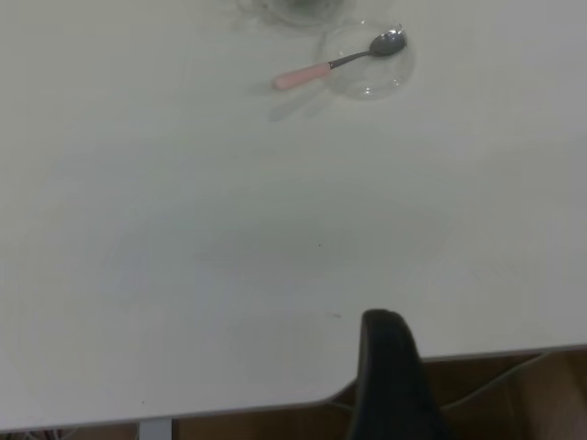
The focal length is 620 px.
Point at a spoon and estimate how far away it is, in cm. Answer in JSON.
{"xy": [388, 44], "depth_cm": 57.6}
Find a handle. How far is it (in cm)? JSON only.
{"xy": [290, 80], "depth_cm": 56.8}
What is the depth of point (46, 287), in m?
0.493
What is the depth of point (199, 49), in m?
0.589
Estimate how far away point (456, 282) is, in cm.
48.0
